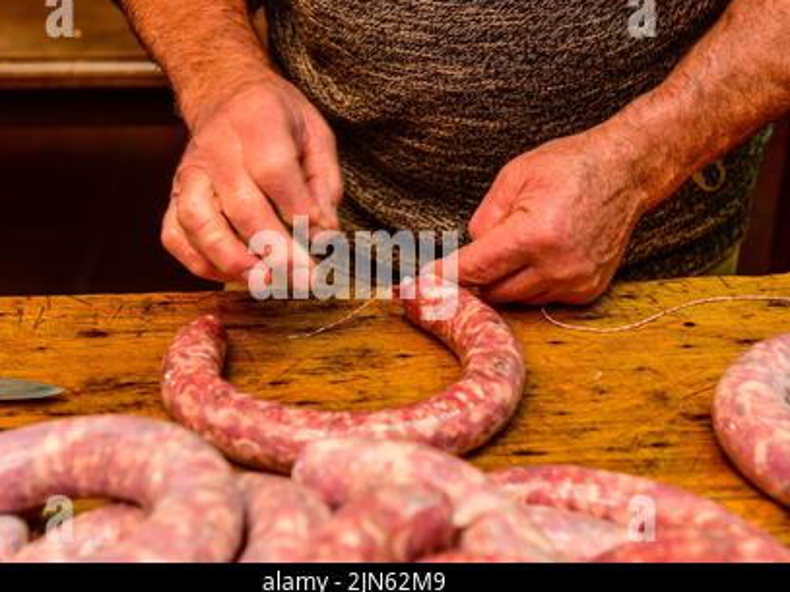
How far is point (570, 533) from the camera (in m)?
0.415
